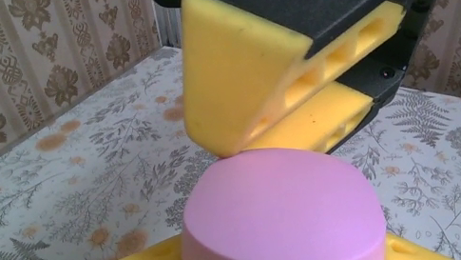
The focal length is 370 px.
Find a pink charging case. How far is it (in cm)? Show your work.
Pixel: (283, 238)
Edges: (182, 247), (384, 247)
Span in the image = 384 − 182 = 202 px
Physical span ≈ 3.5 cm
Depth = focal length × physical span / span in the image = 370 × 3.5 / 202 = 6.4 cm
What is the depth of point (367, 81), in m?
0.15
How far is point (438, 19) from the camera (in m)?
0.62
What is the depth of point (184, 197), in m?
0.45
